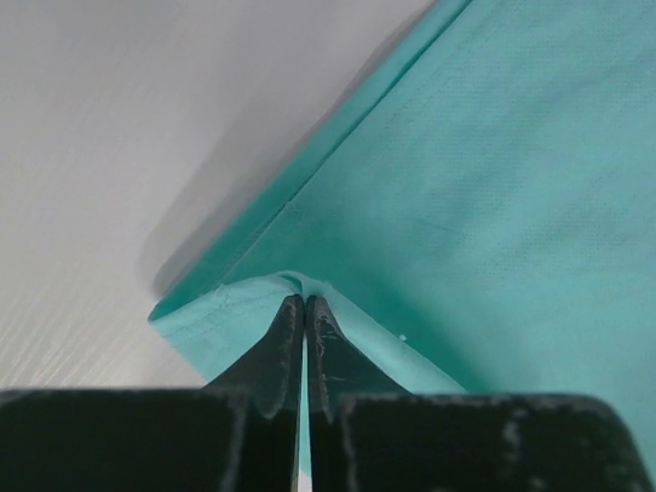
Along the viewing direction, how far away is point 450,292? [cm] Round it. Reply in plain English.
The camera sees point 450,292 at a depth of 21 centimeters.
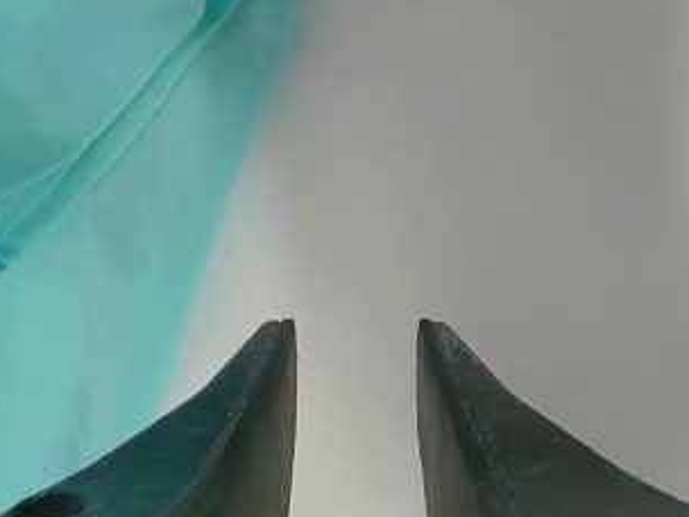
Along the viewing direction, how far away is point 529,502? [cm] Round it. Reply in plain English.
The camera sees point 529,502 at a depth of 7 centimeters.
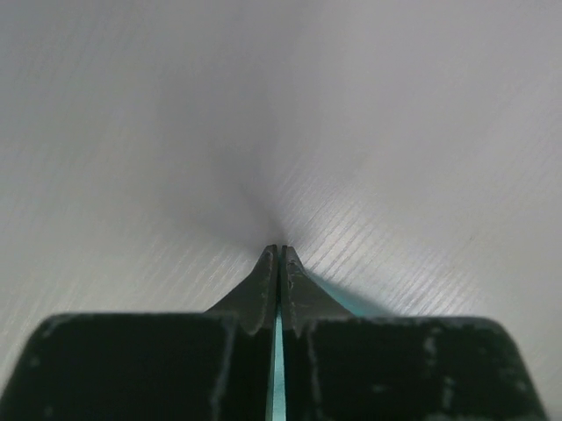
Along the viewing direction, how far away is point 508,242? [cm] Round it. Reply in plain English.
The camera sees point 508,242 at a depth of 16 centimeters.
